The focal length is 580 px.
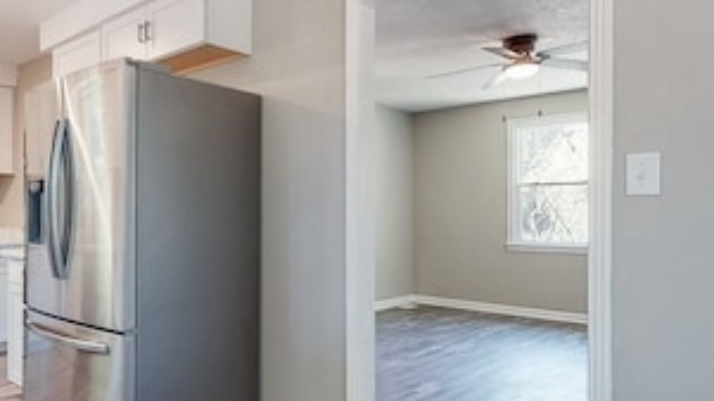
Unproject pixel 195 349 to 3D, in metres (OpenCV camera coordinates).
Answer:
(-0.72, 0.66, 2.45)

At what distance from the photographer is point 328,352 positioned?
262 cm

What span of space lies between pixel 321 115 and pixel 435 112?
16.8 ft

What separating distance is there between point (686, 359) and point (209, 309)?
1.66m

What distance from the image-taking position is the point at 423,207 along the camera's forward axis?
303 inches

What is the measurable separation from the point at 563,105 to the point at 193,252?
5330 millimetres

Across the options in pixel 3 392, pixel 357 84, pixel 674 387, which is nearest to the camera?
pixel 674 387

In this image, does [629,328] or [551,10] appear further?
[551,10]

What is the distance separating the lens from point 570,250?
679 centimetres

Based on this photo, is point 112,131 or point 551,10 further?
point 551,10

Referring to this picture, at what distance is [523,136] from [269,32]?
4802 millimetres

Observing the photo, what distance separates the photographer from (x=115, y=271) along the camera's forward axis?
85.8 inches

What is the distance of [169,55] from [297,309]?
55.5 inches

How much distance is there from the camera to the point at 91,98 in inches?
88.9

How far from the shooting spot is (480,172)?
24.0ft

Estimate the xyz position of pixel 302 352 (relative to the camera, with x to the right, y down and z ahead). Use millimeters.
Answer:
(-280, 702, 2704)

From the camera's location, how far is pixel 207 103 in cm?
253

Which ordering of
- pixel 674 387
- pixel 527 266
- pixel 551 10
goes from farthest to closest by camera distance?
1. pixel 527 266
2. pixel 551 10
3. pixel 674 387

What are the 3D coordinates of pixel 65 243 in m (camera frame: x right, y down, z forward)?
(-1.28, 0.19, 2.33)

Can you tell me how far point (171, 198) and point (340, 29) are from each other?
104 cm

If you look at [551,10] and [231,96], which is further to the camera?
[551,10]

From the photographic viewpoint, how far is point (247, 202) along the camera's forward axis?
9.03 feet

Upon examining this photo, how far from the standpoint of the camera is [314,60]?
8.83ft
